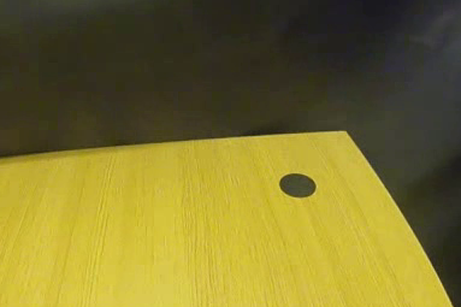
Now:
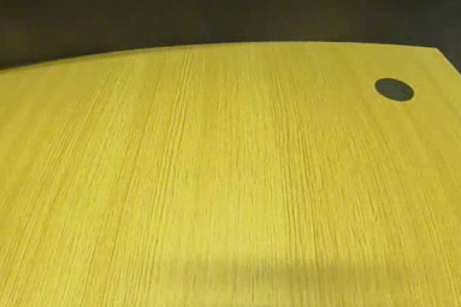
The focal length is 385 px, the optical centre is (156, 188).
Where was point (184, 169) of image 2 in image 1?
[106, 276]
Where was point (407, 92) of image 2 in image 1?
[309, 186]
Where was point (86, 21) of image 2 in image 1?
[14, 125]
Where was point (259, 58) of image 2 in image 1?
[173, 159]
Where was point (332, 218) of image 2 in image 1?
out of view
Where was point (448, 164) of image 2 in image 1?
[344, 255]
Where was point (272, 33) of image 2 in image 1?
[185, 133]
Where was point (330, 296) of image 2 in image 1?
out of view
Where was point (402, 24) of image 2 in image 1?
[309, 116]
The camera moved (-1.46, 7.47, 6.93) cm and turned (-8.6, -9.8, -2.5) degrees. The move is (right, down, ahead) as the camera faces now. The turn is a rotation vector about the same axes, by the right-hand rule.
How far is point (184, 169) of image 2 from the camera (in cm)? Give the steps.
In image 1: (106, 276)
Lens distortion: too large to triangulate
Depth by eye ≈ 40.6 cm
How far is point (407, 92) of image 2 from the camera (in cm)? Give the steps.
In image 1: (309, 186)
Lens distortion: too large to triangulate
Depth by eye ≈ 42.2 cm
